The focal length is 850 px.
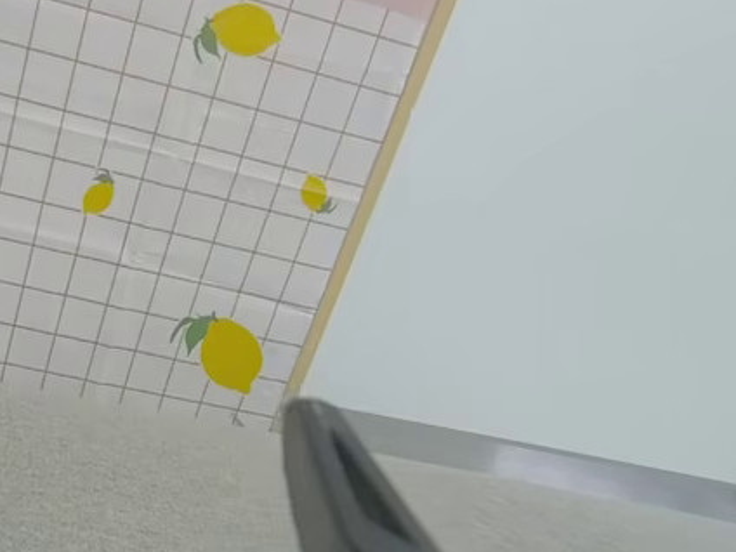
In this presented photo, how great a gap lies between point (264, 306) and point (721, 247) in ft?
2.216

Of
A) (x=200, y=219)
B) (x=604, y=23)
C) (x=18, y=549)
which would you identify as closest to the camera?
(x=18, y=549)

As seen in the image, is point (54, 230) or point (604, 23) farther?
point (604, 23)

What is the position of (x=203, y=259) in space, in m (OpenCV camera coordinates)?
(-0.178, -0.023, 0.946)

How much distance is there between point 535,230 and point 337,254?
33.5 cm

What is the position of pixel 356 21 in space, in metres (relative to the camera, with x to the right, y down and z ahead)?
(-0.018, -0.256, 0.921)

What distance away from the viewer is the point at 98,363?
3.104ft

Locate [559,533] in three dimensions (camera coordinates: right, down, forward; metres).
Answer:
(0.104, 0.146, 0.523)

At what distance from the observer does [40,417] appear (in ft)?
1.357

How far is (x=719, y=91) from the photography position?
1249mm

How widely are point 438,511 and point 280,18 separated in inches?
22.57

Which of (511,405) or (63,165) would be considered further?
(511,405)

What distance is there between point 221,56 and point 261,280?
0.248 metres

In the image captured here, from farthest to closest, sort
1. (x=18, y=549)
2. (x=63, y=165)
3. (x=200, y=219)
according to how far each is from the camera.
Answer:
(x=200, y=219)
(x=63, y=165)
(x=18, y=549)

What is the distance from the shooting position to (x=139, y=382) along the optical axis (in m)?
0.971

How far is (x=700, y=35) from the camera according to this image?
1.208 metres

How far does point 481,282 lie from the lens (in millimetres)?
1239

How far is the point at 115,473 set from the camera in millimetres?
383

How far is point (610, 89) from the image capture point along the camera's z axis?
119.2 centimetres

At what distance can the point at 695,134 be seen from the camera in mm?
1263

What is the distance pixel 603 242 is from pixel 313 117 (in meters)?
0.506

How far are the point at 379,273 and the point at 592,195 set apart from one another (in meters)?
0.285

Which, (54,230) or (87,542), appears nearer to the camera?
(87,542)
